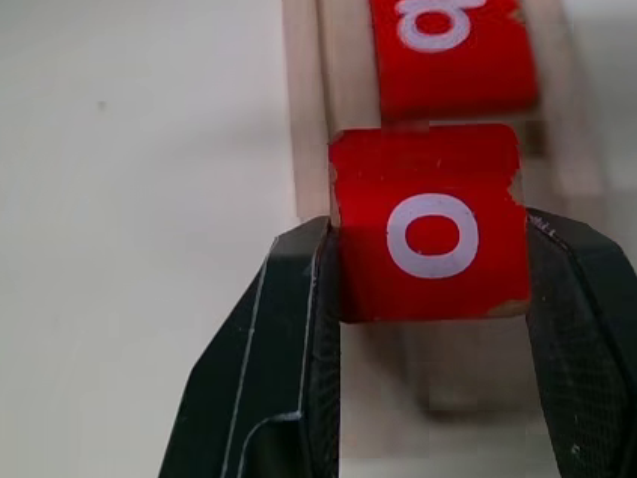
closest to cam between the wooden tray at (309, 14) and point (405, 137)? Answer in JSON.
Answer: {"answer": "point (405, 137)"}
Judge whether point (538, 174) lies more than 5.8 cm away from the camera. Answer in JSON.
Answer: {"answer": true}
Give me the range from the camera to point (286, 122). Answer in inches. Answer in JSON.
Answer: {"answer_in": 5.4}
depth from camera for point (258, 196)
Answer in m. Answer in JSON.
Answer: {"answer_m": 0.134}
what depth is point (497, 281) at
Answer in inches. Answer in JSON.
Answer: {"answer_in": 3.6}
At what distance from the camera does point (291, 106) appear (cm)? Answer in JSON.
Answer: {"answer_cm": 13.5}
